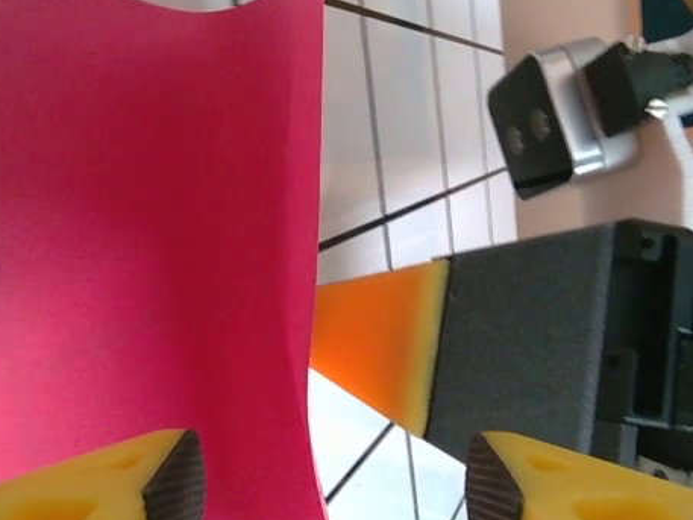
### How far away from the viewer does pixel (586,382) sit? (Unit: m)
0.120

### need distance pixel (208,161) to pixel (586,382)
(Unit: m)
0.120

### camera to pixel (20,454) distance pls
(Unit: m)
0.127

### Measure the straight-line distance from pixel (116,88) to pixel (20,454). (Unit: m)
0.090

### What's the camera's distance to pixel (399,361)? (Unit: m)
0.124

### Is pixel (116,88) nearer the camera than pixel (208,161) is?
yes

